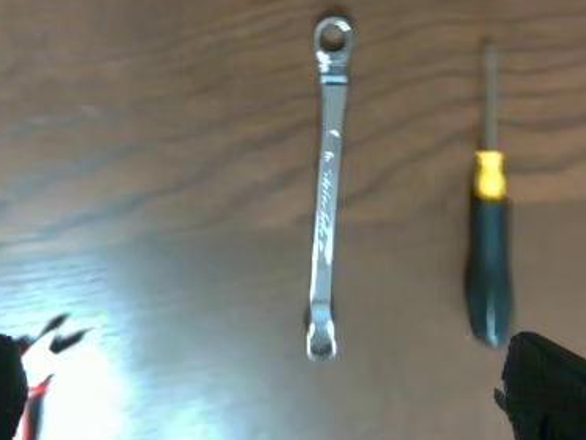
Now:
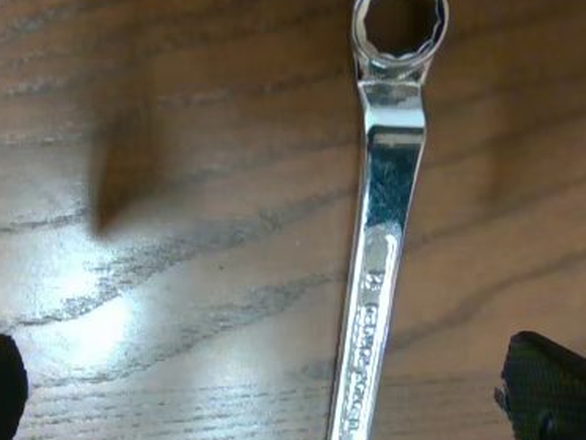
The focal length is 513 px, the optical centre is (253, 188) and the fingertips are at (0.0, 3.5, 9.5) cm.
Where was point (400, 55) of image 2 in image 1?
[336, 52]
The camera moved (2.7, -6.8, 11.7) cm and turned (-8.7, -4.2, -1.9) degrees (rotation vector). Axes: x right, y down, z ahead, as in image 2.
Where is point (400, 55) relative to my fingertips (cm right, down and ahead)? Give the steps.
Same point in image 1: (336, 52)
Lens distortion: small
Without the rotation = (336, 52) rotated by (8.7, 4.2, 1.9) degrees = (387, -35)
Shift in y = -35 − 55 = -90 px
Pixels from centre = -35 − 188 = -223 px
Depth = (focal length × move down − pixels from centre × move ahead) / shift = (513 × (-6.8) − (-223) × 11.7) / (-90) = (-3488.4 − (-2609.1)) / (-90) = -879.3 / (-90) = 9.8 cm
Right of the camera = (x − centre x) × depth / focal length = (400 − 253) × 9.8 / 513 = 2.8 cm
Down from the camera = (y − centre y) × depth / focal length = (55 − 188) × 9.8 / 513 = -2.5 cm
From the fingertips = (right, down, depth) − fingertips = (2.8, -2.5, 9.8) − (0.0, 3.5, 9.5) = (2.8, -6.0, 0.3) cm
If I closed now, would that point be between the fingertips? no
